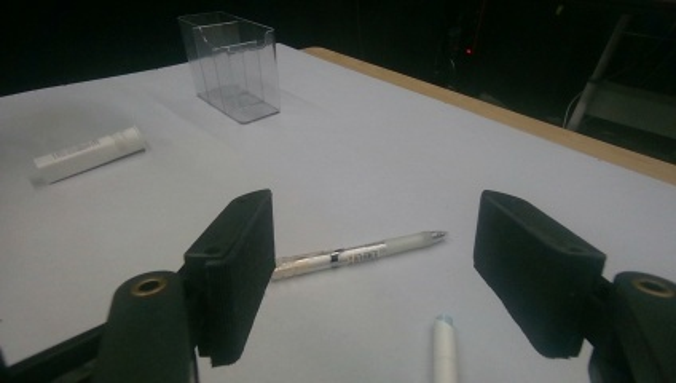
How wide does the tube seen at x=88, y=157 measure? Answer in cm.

2.4

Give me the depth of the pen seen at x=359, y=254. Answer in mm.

253

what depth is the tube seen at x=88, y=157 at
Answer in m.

0.330

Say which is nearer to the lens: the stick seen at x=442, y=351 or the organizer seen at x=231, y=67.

stick

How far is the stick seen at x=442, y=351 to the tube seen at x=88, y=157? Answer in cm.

35.0

